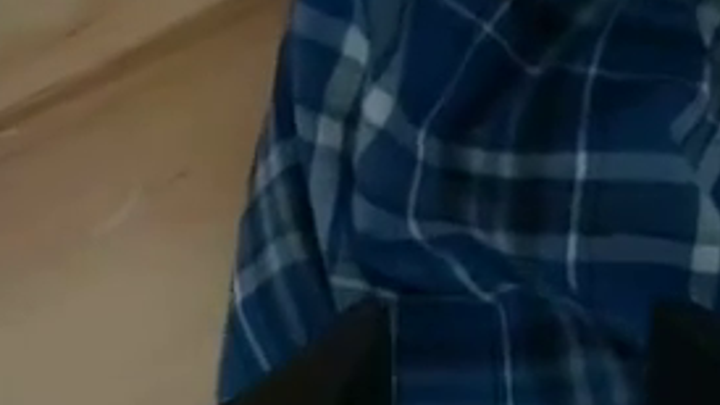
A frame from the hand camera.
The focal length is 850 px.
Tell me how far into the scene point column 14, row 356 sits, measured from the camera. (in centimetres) 23.1 centimetres
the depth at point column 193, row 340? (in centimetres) 22.8 centimetres
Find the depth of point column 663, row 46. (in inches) 7.6 inches
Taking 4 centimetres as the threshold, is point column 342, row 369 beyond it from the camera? yes
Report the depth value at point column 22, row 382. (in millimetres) 232 millimetres
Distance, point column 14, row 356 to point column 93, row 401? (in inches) 0.9 inches
